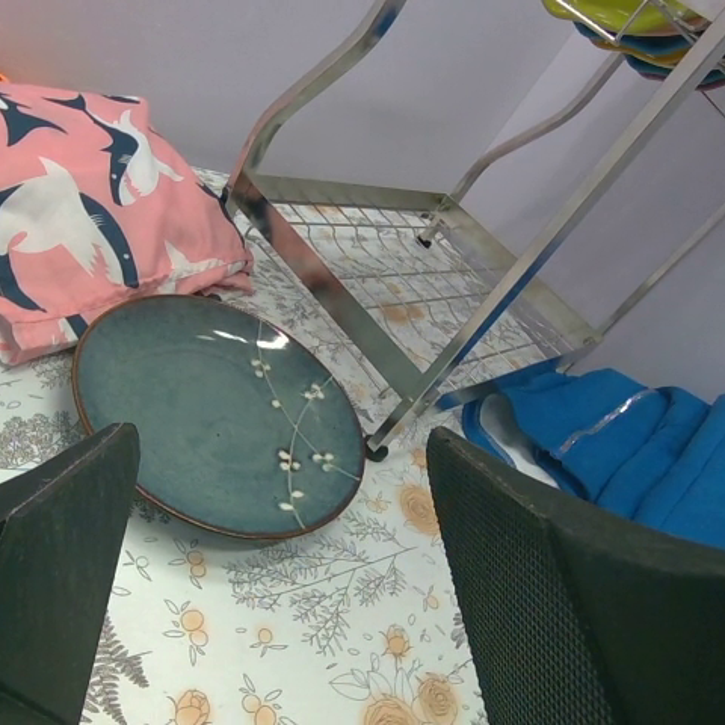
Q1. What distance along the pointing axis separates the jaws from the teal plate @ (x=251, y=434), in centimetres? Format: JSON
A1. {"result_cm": 15.0}

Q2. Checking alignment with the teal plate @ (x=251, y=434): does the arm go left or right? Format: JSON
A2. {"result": "left"}

